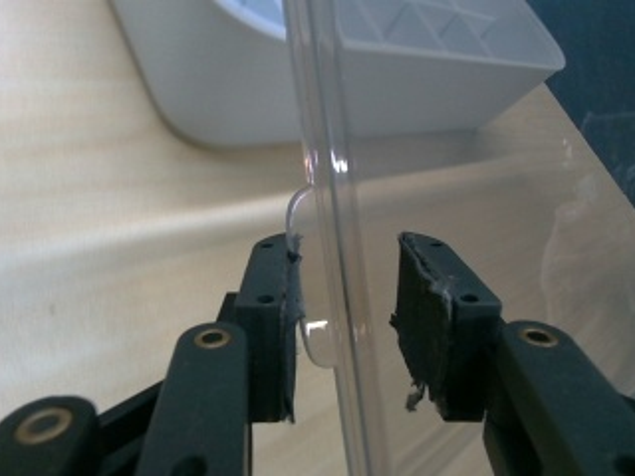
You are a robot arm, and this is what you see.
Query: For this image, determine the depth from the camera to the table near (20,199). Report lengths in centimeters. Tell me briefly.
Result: 16.0 cm.
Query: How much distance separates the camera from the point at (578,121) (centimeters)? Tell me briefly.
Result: Approximately 23.3 cm.
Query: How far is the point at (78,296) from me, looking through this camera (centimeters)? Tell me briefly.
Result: 15.5 cm.
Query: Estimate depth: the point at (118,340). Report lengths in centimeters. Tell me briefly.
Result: 15.5 cm.
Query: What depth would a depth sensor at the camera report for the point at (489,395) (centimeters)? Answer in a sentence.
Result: It's roughly 7.5 cm from the lens.
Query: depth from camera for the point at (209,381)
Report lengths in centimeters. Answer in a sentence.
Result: It's 5.8 cm away.
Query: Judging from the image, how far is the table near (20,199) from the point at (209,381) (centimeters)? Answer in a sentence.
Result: The distance is about 14.4 cm.
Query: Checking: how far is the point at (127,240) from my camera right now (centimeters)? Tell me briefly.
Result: About 17.4 cm from the camera.
